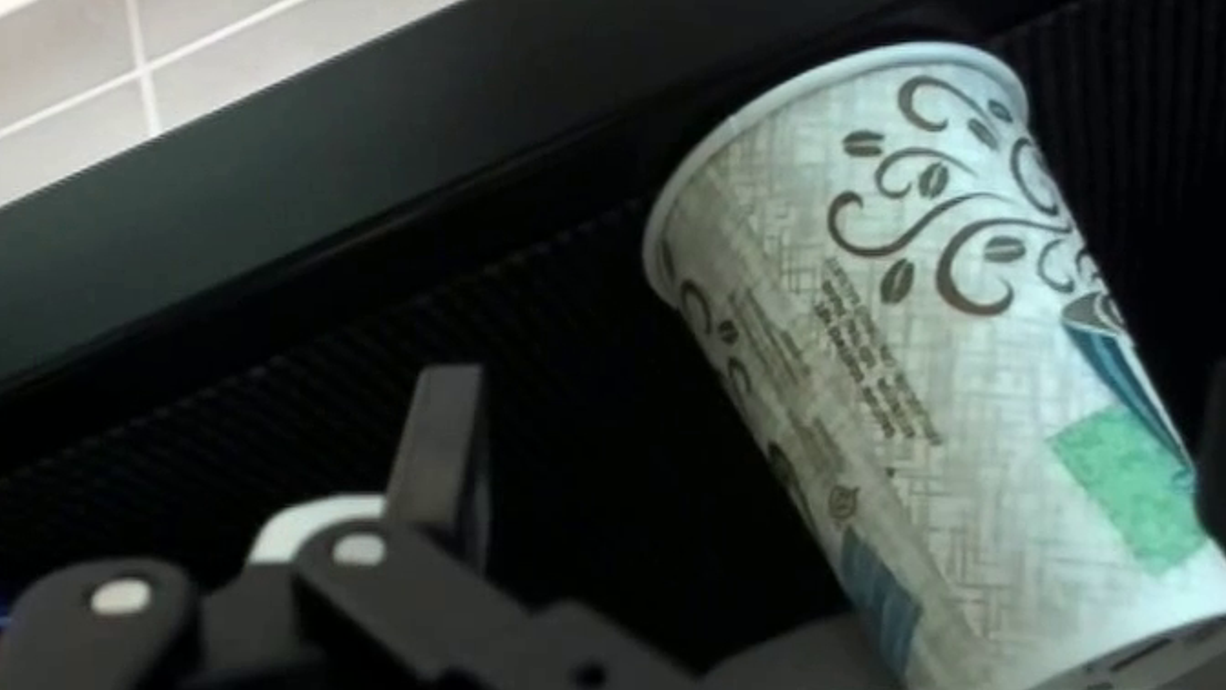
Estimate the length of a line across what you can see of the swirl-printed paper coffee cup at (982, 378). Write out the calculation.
Physical size ~ 6.4 cm
Opposite edges: (777, 474), (1117, 317)
Apparent size = sqrt((1117 - 777)**2 + (474 - 317)**2) = 374 px
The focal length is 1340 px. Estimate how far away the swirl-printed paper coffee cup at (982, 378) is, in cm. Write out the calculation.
Depth = focal length * physical size / apparent size = 1340 * 6.4 / 374 = 22.9 cm
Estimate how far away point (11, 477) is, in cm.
28.1
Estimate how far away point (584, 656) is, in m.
0.09
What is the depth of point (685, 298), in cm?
26.5
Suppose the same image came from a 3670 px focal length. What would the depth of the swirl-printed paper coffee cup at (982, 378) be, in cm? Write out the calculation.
Depth = focal length * physical size / apparent size = 3670 * 6.4 / 374 = 62.8 cm
